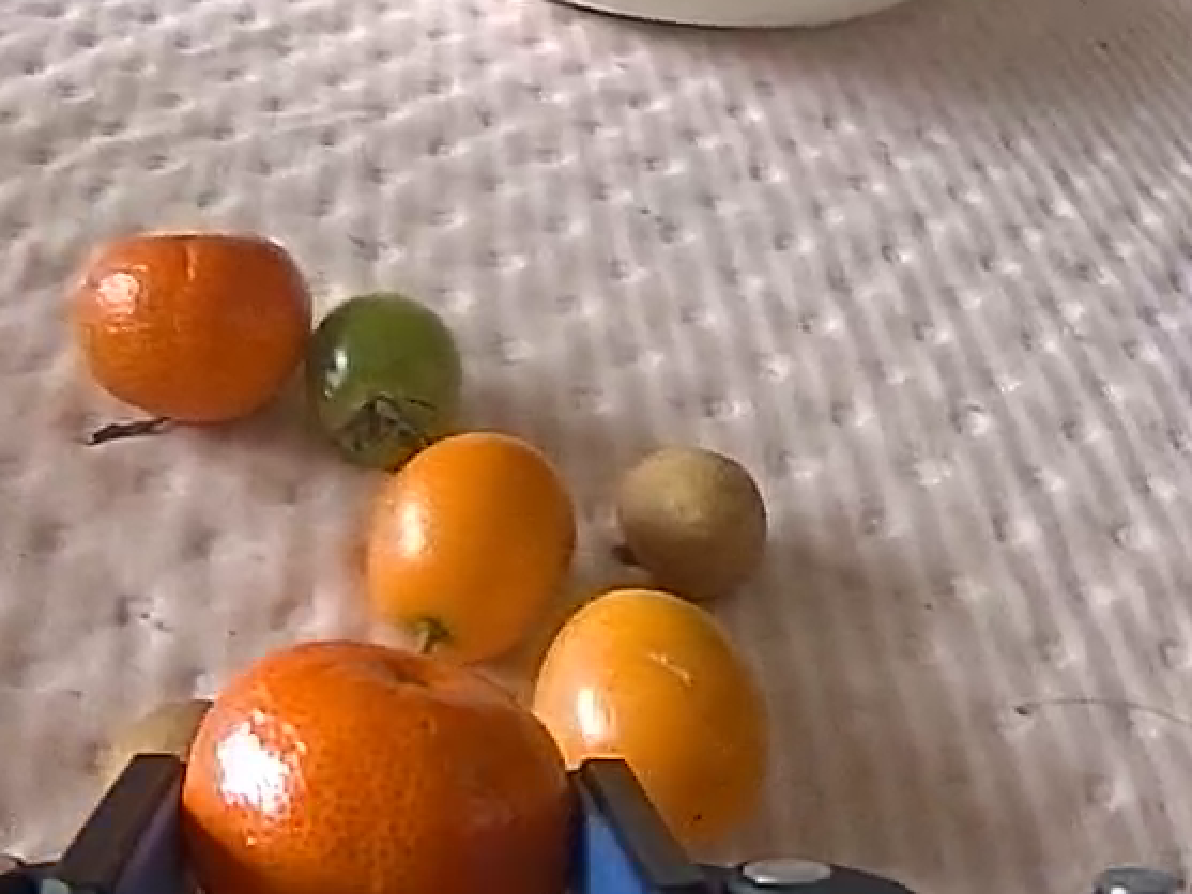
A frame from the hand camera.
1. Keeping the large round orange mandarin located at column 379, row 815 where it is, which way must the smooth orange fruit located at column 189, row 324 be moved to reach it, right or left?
Right
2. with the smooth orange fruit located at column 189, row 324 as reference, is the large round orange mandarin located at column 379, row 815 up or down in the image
Down
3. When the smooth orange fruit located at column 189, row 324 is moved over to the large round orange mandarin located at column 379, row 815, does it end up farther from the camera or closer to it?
Closer
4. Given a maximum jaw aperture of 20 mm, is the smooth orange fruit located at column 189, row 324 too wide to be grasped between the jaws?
Yes
